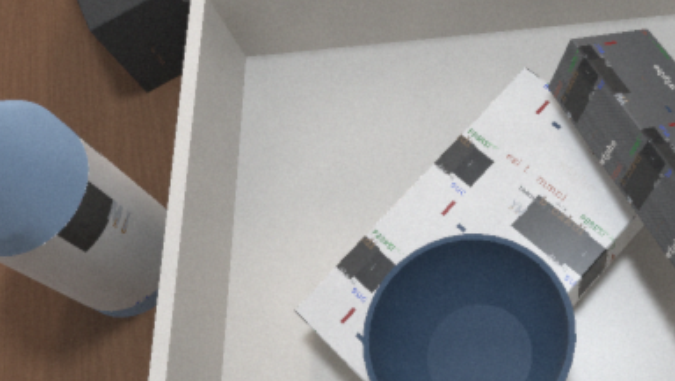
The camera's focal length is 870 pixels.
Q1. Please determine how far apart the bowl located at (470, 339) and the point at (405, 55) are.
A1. 7.6 inches

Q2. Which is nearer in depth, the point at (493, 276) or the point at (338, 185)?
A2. The point at (493, 276)

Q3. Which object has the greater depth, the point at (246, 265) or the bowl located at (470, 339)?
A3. The point at (246, 265)

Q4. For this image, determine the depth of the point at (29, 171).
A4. 14.9 inches

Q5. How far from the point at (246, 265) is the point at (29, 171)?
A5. 6.2 inches

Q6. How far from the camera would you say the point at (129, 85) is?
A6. 22.6 inches

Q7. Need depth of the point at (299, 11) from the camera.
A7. 19.9 inches

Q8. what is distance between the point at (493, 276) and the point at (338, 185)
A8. 5.0 inches

